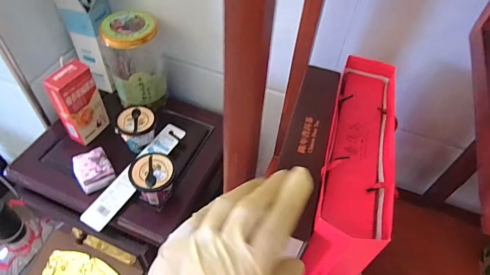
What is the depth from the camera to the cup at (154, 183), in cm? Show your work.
Edges: (155, 153), (155, 206)
Real size across the line of sight ≈ 8.9 cm
Apparent size = 206 - 153 = 53 px
Focal length ≈ 340 px
Distance = focal length × real size / apparent size = 340 × 8.9 / 53 = 57.1 cm
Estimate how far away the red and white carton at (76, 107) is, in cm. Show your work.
Edges: (61, 67), (96, 137)
Real size across the line of sight ≈ 14.0 cm
Apparent size = √((96 - 61)² + (137 - 67)²) = 78 px
Distance = focal length × real size / apparent size = 340 × 14.0 / 78 = 61.0 cm
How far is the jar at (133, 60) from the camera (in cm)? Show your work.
Edges: (125, 10), (141, 105)
Real size across the line of sight ≈ 18.7 cm
Apparent size = √((141 - 125)² + (105 - 10)²) = 96 px
Distance = focal length × real size / apparent size = 340 × 18.7 / 96 = 66.2 cm
